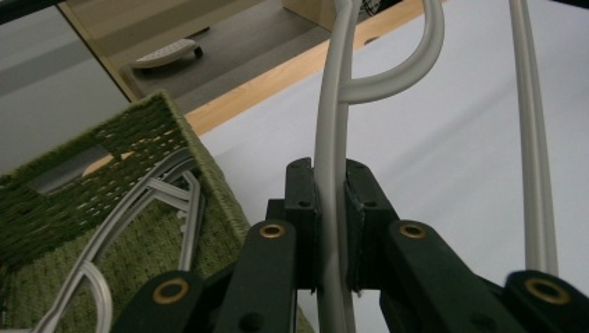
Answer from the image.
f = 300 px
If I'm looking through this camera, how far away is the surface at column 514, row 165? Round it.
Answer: Maybe 32 centimetres.
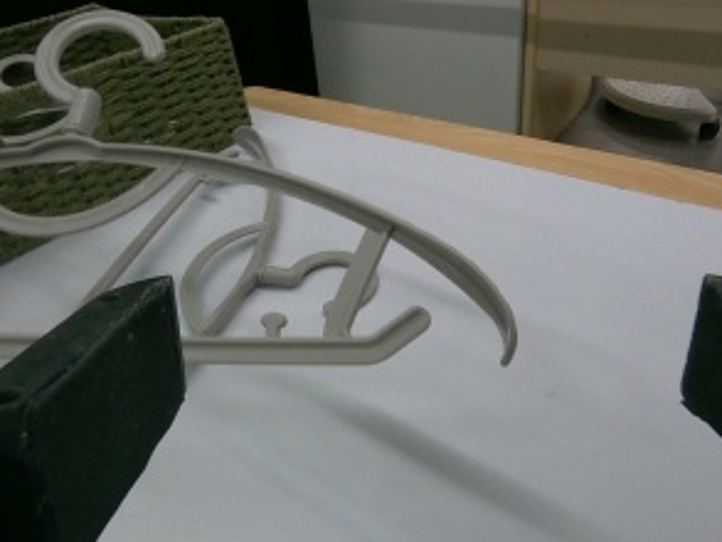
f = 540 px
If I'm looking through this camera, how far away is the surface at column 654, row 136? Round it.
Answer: Maybe 166 centimetres.
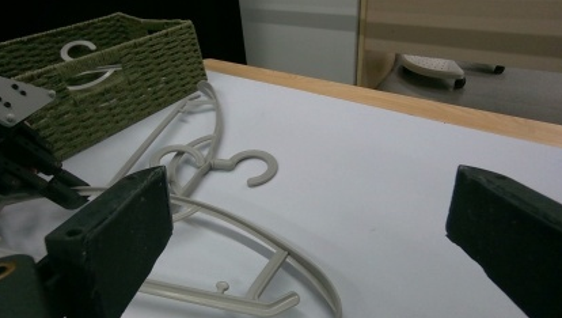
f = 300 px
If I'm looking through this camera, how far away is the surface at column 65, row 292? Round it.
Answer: Maybe 6 centimetres.
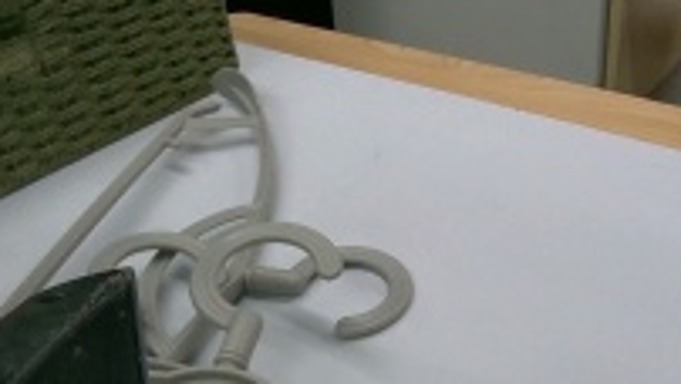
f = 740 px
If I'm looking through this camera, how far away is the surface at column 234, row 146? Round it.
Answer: Maybe 50 centimetres.
